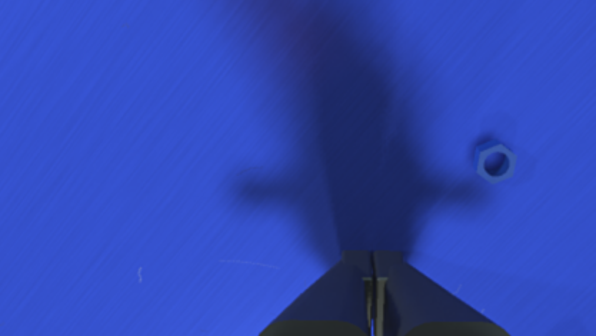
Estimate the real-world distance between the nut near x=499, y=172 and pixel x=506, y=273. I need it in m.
about 0.03 meters
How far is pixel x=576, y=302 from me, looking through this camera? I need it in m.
about 0.17 meters
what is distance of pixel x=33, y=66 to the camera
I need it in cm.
about 16 centimeters
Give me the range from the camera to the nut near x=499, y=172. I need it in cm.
about 15 centimeters
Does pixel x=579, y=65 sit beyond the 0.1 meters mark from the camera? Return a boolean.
true
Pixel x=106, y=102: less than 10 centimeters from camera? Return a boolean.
false
